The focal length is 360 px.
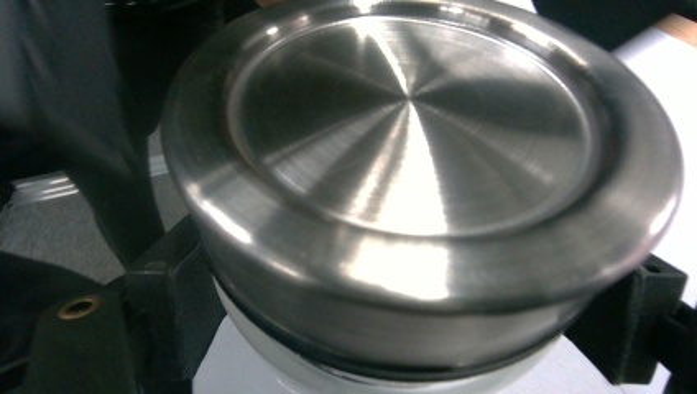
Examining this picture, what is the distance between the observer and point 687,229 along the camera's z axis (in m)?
0.228

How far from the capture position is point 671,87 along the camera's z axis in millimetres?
327

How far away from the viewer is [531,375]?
0.176 m

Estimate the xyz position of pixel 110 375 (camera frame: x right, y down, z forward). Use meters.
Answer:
(-0.033, 0.025, 0.049)

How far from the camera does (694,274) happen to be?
20.6cm

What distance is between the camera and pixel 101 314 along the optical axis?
0.190 ft

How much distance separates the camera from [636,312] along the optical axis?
0.066 metres

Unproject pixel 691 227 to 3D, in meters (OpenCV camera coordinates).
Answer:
(0.221, 0.020, 0.229)

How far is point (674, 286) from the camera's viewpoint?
66 mm

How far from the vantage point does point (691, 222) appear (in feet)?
0.761

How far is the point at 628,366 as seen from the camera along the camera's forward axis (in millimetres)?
72
